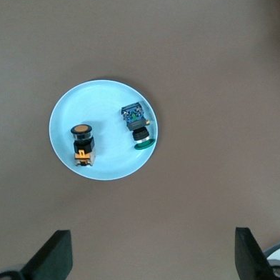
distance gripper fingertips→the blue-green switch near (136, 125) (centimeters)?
32 centimeters.
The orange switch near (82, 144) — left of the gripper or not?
Yes.
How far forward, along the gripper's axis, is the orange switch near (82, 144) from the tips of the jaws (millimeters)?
303 millimeters.
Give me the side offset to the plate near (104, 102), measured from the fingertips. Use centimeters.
Left 11 centimeters.
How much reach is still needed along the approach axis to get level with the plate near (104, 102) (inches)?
13 inches.
